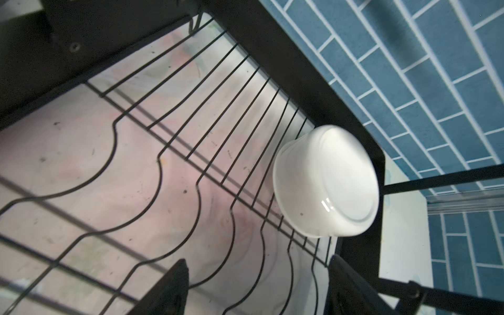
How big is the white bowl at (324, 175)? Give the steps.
Physical size ≈ 10.9 cm
Opposite edges: (276, 198), (374, 170)
Apparent size = √((374 - 276)² + (198 - 170)²) = 102 px
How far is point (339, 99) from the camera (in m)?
0.21
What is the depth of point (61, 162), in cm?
12.5
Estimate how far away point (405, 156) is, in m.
0.43
